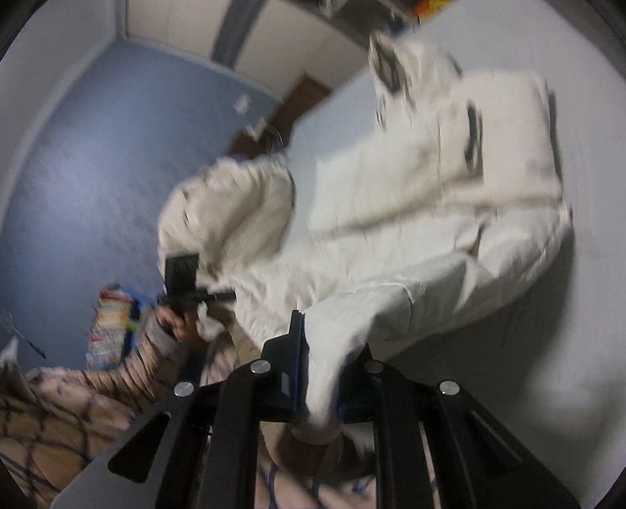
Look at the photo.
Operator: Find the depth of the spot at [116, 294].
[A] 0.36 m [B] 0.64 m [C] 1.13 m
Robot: C
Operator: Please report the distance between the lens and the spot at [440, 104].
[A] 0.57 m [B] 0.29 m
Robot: B
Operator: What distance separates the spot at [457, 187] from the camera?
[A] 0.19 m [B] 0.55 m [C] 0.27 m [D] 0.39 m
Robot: C
